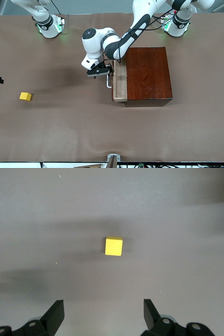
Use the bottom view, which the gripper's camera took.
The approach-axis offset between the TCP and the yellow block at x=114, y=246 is 26 centimetres.
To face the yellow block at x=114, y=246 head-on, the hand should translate 2 centimetres to the right and 5 centimetres up.
